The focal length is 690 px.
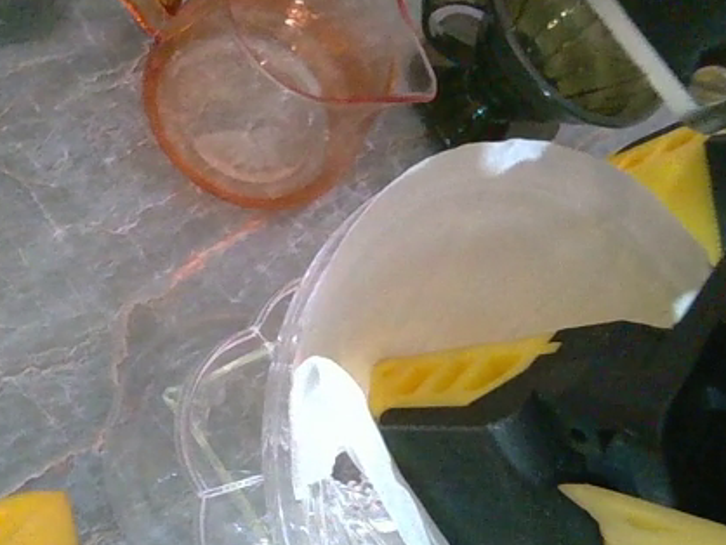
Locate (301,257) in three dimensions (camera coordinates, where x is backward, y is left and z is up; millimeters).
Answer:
(-317, 29, 7)

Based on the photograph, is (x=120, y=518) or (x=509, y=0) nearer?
(x=120, y=518)

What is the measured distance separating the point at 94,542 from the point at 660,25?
24.6cm

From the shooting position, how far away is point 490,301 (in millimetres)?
148

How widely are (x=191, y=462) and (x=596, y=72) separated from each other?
0.907 feet

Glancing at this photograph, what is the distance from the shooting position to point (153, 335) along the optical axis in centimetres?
27.6

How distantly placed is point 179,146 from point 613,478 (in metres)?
0.24

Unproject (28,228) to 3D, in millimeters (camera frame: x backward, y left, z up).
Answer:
(-262, 134, 18)

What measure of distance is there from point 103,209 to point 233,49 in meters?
0.10

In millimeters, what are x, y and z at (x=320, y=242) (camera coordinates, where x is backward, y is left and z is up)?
(-324, 21, 14)

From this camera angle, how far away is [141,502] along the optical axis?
25.9cm

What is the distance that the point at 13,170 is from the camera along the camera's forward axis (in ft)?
0.87

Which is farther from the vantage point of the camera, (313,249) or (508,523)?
(313,249)

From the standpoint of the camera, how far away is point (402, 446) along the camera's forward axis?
13.0 centimetres

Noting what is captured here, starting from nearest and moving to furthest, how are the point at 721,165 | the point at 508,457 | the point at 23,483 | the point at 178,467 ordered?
the point at 508,457 < the point at 721,165 < the point at 23,483 < the point at 178,467

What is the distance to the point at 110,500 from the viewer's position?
0.831 ft

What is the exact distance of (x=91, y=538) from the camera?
0.25m

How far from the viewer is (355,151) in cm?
34.3

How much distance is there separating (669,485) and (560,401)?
0.02 meters

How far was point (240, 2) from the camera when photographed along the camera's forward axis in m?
0.32

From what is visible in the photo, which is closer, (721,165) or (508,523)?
(508,523)

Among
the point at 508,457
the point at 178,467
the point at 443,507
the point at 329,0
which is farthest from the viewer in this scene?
the point at 329,0

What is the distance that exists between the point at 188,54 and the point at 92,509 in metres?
0.20
